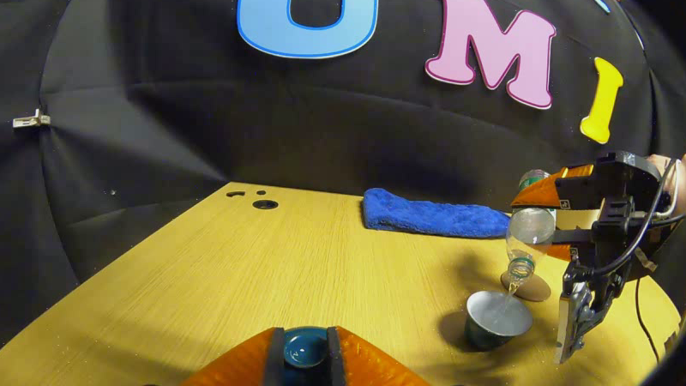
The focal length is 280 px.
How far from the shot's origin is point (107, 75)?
0.405m

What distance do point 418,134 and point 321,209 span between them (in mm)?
297

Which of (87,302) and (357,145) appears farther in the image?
(357,145)

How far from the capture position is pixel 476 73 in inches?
21.13

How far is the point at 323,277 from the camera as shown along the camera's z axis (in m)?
0.348

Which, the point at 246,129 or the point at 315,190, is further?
the point at 315,190

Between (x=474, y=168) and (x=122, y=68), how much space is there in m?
0.908

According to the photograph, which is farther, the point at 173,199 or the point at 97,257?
the point at 173,199

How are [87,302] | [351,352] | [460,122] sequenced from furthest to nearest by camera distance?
[460,122] → [87,302] → [351,352]

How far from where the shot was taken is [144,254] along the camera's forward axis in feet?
1.006

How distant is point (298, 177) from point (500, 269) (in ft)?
1.687

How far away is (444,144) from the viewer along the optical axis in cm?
63.1

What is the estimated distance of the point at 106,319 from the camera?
170 mm

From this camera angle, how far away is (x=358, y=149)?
0.646 metres

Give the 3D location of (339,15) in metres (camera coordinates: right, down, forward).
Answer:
(0.010, -0.418, 0.467)

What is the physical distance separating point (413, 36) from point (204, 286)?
64.3cm

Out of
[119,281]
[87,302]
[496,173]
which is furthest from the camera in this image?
[496,173]

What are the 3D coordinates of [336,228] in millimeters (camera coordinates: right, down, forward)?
(-12, 76, 519)

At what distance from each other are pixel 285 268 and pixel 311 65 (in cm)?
45.6

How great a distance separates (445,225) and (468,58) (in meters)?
0.433

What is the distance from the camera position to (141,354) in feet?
0.490

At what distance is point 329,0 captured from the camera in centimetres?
44.5

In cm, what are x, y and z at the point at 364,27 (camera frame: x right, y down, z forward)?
(5.8, -39.3, 48.4)
